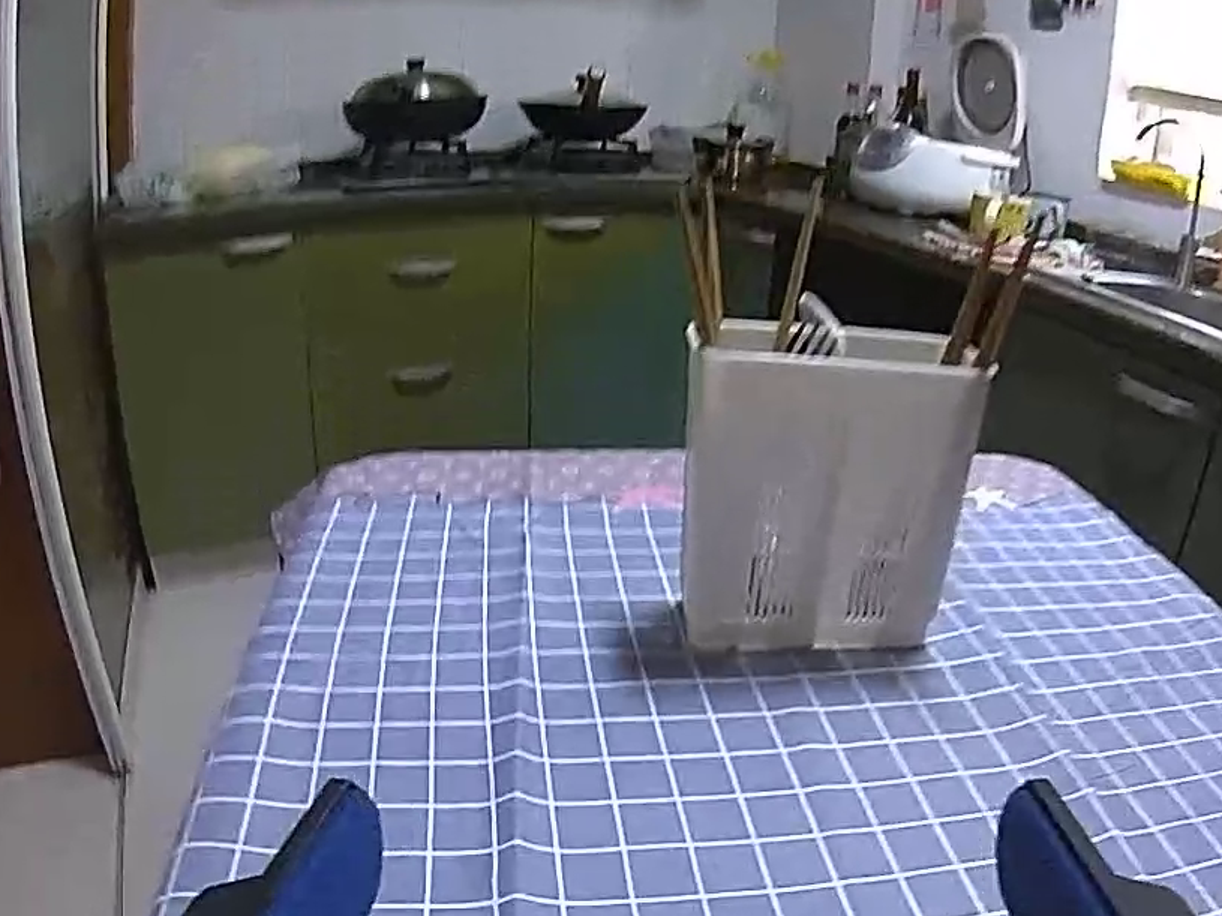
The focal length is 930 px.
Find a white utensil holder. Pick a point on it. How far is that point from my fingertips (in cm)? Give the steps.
Where the fingertips would meet: pixel (683, 797), depth ≈ 13.1 cm
White utensil holder: pixel (823, 471), depth ≈ 43.2 cm
Forward = object depth - fingertip depth = 43.2 - 13.1 = 30.1 cm
Right of the fingertips ≈ 6.6 cm
Down from the fingertips ≈ -7.5 cm
Total distance = √(forward² + right² + down²) = √(30.1² + 6.6² + (-7.5)²) = 31.7 cm
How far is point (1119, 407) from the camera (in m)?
1.061
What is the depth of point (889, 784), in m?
0.391
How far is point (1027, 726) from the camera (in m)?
0.430
